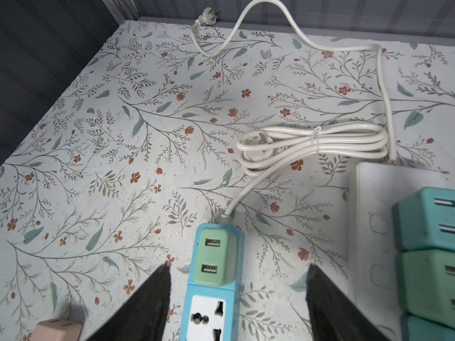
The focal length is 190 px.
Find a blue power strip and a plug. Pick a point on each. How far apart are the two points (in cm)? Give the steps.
Blue power strip: at (226, 294), depth ≈ 18.1 cm
Plug: at (431, 220), depth ≈ 13.4 cm
Offset across the image ≈ 16.5 cm
Depth offset = 18.1 − 13.4 = 4.7 cm
Total distance = √(offset across the image² + depth offset²) = √(16.5² + 4.7²) = 17.2 cm
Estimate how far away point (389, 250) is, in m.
0.17
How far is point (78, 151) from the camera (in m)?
0.33
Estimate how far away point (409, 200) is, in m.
0.16
